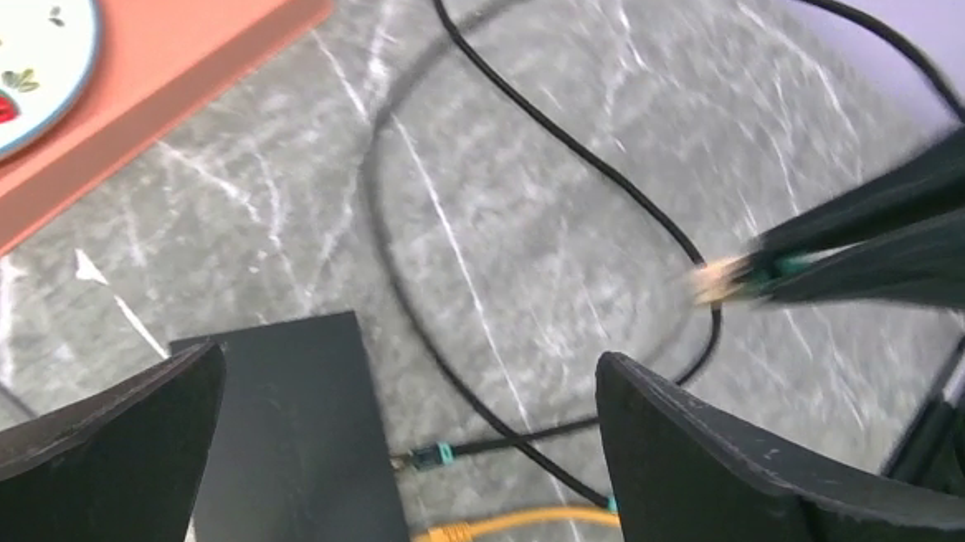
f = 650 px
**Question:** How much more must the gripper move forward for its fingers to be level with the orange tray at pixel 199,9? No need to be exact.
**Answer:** 33 cm

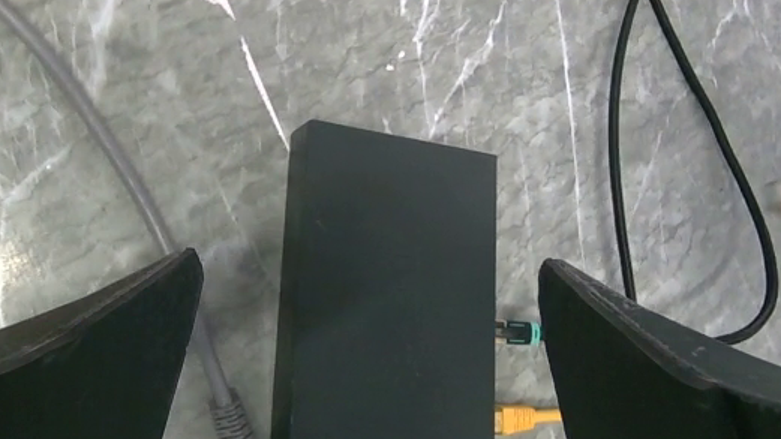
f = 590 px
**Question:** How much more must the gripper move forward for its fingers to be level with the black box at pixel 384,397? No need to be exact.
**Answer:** 1 cm

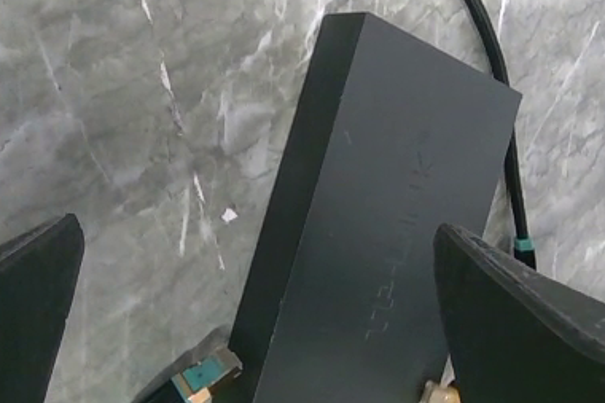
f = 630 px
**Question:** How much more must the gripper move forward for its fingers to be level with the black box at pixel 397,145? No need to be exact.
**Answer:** 8 cm

